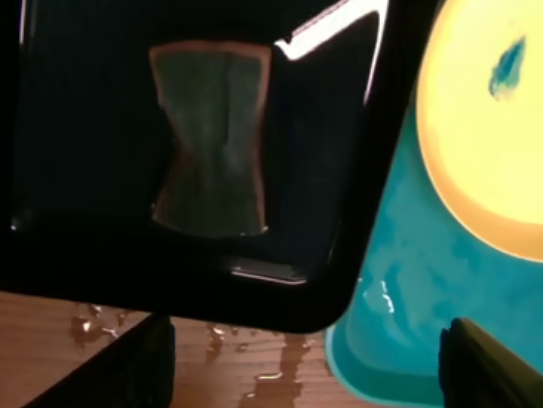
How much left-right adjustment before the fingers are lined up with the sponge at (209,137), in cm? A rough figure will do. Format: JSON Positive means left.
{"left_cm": 5}
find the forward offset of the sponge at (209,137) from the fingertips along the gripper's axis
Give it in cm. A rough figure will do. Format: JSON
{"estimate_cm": 14}
